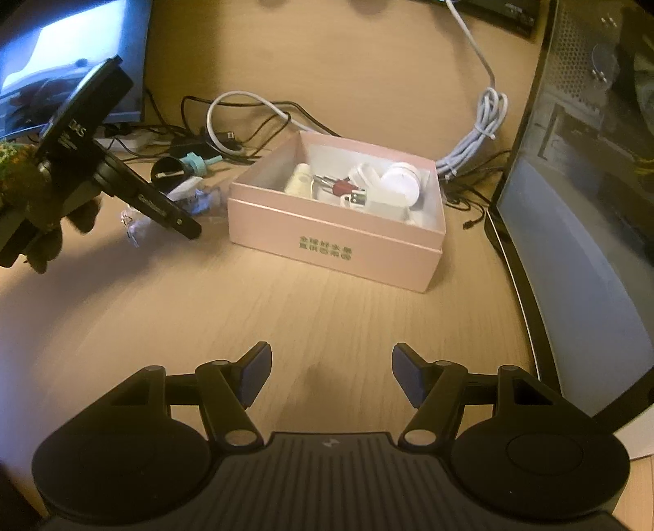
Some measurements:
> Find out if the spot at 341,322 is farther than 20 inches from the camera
no
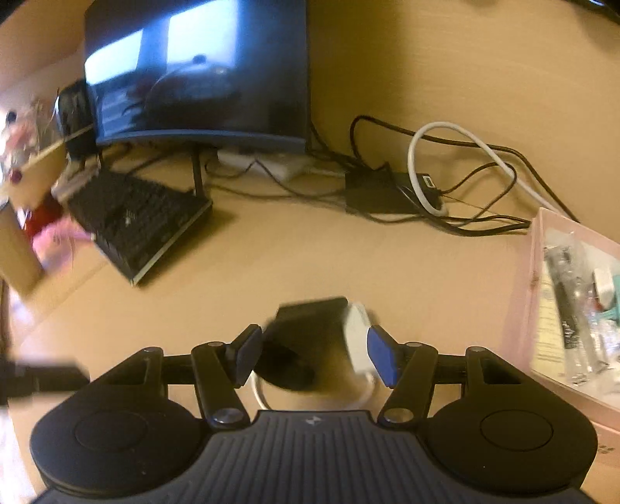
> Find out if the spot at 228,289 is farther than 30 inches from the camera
no
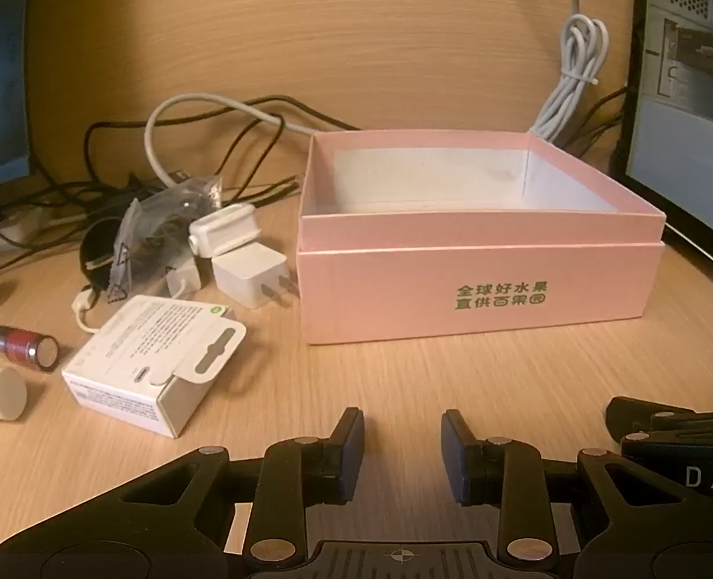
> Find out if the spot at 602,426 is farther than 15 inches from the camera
no
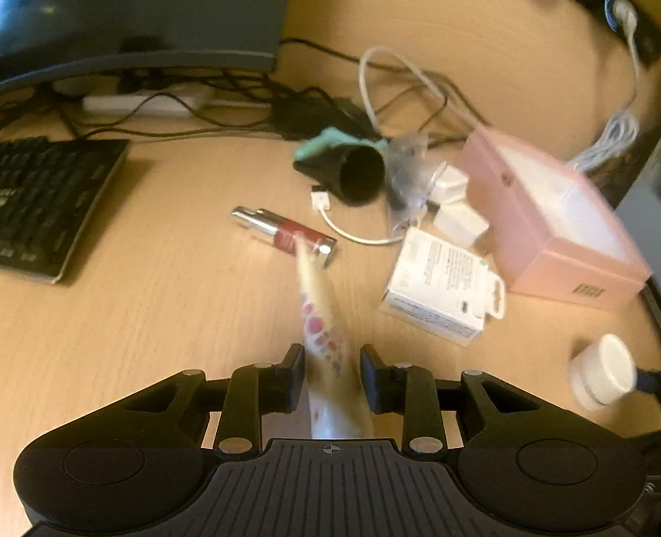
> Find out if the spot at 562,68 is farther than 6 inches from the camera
yes
